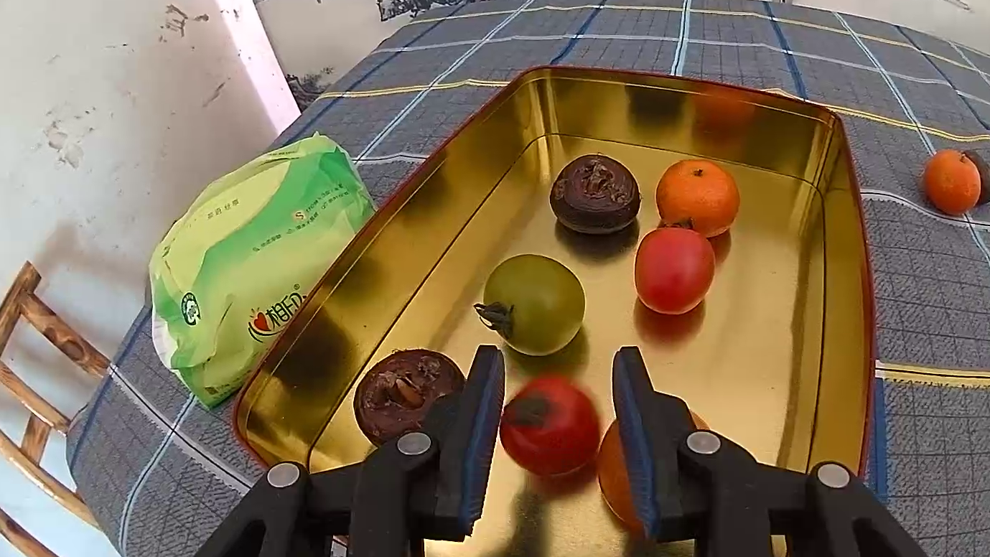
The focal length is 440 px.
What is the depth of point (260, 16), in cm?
66.4
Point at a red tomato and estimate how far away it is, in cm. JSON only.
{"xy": [551, 434], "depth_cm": 11.5}
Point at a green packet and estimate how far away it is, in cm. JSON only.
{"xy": [253, 262], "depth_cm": 15.3}
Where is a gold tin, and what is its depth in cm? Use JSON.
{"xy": [777, 334], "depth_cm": 16.1}
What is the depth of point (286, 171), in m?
0.177
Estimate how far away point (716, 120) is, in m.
0.220
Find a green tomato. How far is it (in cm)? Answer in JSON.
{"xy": [537, 305], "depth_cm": 14.9}
